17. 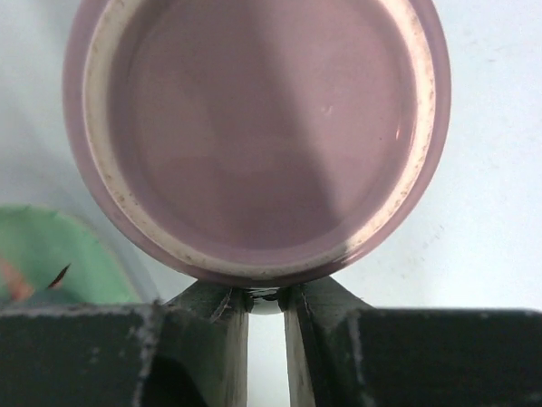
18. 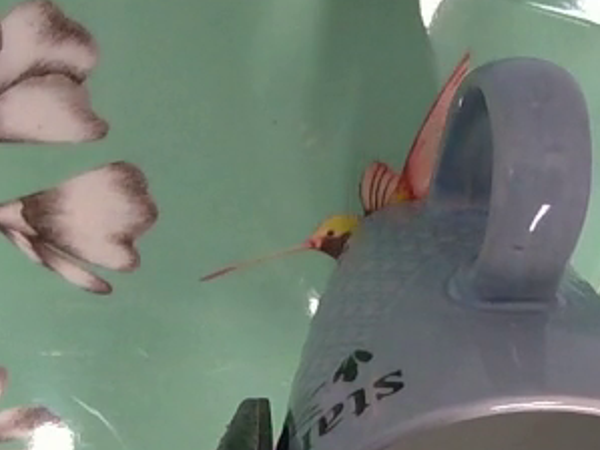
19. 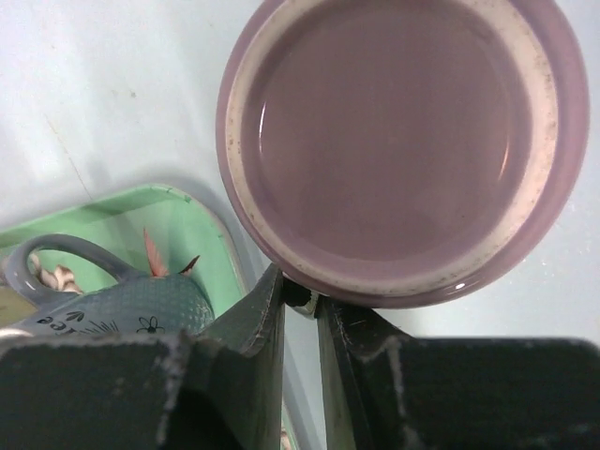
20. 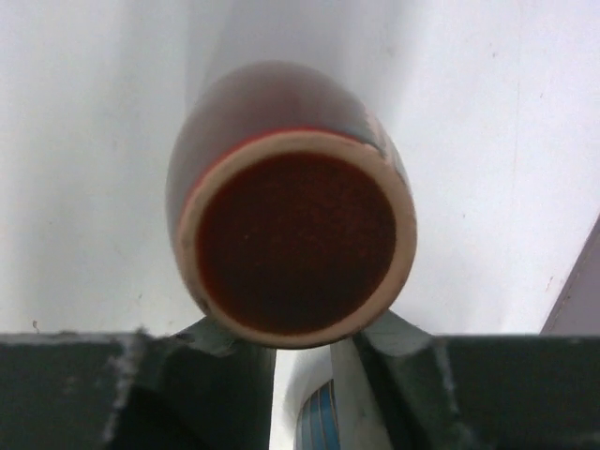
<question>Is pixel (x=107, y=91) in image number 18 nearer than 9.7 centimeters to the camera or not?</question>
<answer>no</answer>
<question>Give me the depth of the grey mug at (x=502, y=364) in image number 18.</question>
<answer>about 10.1 centimeters</answer>
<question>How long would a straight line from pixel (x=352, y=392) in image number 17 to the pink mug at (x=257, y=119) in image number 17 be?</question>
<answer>about 6.6 centimeters</answer>
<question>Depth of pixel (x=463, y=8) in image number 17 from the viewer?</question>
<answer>about 17.3 centimeters</answer>
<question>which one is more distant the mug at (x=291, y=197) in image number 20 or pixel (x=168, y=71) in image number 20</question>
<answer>pixel (x=168, y=71) in image number 20</answer>
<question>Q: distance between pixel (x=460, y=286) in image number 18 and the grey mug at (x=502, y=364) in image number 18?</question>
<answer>about 2.1 centimeters</answer>
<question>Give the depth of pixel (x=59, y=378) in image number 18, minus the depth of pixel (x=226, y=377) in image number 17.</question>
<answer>13.0 centimeters</answer>
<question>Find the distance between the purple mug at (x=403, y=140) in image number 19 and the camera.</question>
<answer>about 8.5 centimeters</answer>
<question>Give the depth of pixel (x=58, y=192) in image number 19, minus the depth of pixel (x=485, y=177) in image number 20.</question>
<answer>7.7 centimeters</answer>
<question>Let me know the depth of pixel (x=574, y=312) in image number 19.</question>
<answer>about 15.0 centimeters</answer>
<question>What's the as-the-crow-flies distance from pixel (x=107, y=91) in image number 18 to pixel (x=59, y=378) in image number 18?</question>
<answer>about 7.4 centimeters</answer>
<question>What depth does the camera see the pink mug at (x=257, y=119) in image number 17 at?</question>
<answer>about 8.7 centimeters</answer>
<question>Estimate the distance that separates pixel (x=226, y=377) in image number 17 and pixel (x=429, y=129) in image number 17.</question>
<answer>about 7.1 centimeters</answer>
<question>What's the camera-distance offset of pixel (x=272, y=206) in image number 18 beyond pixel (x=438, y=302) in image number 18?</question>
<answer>about 6.1 centimeters</answer>
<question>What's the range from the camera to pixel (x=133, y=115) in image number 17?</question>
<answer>about 8.5 centimeters</answer>
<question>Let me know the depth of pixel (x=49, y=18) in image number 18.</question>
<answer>about 16.0 centimeters</answer>
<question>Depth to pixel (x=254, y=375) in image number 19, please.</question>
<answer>about 5.5 centimeters</answer>
